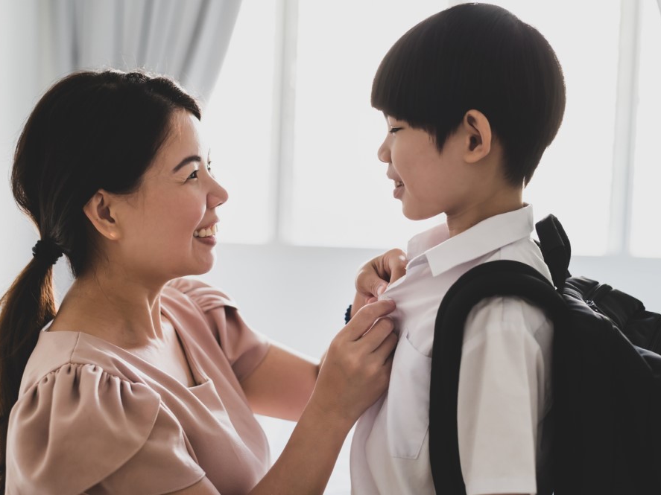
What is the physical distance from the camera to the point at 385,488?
847 mm

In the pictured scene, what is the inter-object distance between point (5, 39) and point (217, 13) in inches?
45.8

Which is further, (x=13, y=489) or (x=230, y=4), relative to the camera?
(x=230, y=4)

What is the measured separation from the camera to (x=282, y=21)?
3.98 metres

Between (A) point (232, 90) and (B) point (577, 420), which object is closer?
(B) point (577, 420)

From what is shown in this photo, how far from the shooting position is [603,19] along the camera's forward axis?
3.81 metres

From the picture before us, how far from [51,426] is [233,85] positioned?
3.51 meters

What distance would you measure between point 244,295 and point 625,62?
2.86 metres

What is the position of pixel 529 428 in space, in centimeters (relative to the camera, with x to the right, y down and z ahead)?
(22, 20, 68)

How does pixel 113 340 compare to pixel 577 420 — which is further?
pixel 113 340

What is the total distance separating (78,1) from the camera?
3.58m

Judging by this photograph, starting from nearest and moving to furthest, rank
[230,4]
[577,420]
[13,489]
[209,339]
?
1. [577,420]
2. [13,489]
3. [209,339]
4. [230,4]

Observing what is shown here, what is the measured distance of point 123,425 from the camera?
902 mm

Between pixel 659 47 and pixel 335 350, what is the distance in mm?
3792

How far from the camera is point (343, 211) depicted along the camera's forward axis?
4.10 metres

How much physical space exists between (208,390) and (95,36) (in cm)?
304

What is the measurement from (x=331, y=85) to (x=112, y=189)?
308cm

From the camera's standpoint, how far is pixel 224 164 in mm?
4155

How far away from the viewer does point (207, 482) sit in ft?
3.09

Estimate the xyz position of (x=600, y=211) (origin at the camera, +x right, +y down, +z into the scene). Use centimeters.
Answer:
(174, -23, 390)

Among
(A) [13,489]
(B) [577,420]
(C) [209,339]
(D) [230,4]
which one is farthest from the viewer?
(D) [230,4]

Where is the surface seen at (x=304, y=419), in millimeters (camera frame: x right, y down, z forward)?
(-42, 280, 991)

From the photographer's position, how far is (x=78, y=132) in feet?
3.48
